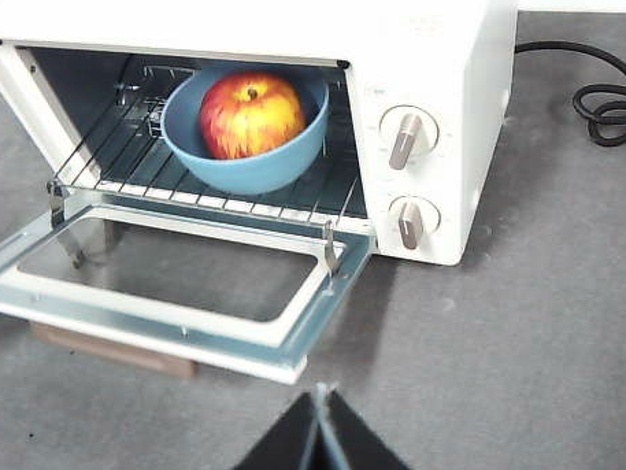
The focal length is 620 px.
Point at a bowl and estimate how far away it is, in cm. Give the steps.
Pixel: (260, 173)
Edge pixels: (162, 127), (325, 131)
Span in the image = √((325 − 162)² + (131 − 127)²) = 163 px
True span ≈ 11.4 cm
Distance from the camera = focal length × true span ÷ span in the image = 620 × 11.4 ÷ 163 = 43.4 cm
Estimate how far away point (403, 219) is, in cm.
42.4
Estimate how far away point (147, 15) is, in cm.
41.1
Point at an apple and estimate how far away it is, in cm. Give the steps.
Pixel: (251, 114)
Edge pixels: (201, 128), (298, 96)
Span in the image = √((298 − 201)² + (128 − 96)²) = 102 px
True span ≈ 7.1 cm
Distance from the camera = focal length × true span ÷ span in the image = 620 × 7.1 ÷ 102 = 43.2 cm
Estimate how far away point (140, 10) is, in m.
0.417
